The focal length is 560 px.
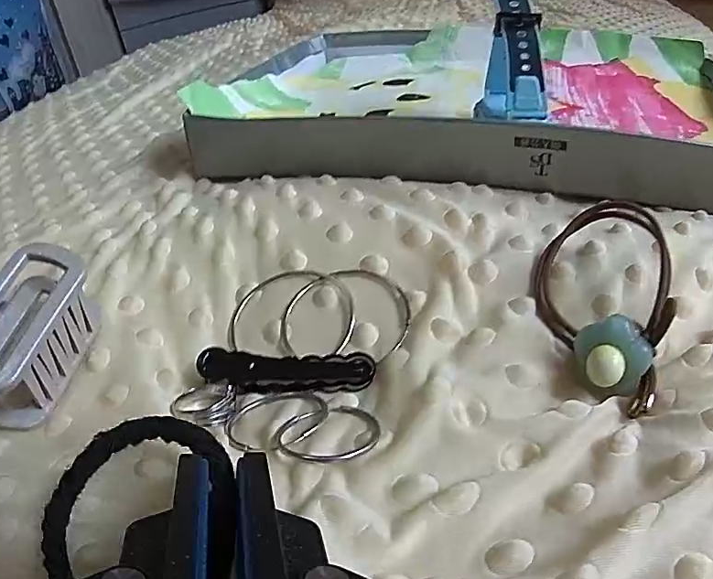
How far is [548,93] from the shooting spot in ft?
1.23

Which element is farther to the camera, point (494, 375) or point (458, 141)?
point (458, 141)

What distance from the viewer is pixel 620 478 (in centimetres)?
11.9

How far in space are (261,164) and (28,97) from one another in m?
0.98

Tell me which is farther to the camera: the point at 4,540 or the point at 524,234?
the point at 524,234

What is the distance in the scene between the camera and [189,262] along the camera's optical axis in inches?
8.50

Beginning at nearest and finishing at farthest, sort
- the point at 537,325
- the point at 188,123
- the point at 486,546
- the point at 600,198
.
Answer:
the point at 486,546 < the point at 537,325 < the point at 600,198 < the point at 188,123

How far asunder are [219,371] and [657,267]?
6.20 inches

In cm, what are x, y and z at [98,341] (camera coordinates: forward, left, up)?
(18.5, 9.2, -1.8)

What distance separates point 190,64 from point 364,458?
486 millimetres

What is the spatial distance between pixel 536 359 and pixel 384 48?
36.5 cm

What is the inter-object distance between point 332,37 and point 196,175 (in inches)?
9.39

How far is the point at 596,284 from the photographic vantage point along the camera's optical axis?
181mm

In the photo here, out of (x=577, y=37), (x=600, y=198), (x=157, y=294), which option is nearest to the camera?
(x=157, y=294)

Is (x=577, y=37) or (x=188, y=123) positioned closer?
(x=188, y=123)

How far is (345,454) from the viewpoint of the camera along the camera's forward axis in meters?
0.14

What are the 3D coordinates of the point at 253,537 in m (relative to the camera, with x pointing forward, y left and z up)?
(0.085, 0.015, -0.041)

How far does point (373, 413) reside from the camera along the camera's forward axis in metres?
0.15

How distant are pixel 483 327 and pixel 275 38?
0.55 metres

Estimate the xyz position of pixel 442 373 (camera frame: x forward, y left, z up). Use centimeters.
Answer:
(16.1, -2.5, -2.4)

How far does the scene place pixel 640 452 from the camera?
124 millimetres

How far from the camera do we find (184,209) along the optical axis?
248mm

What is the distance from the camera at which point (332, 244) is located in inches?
8.43
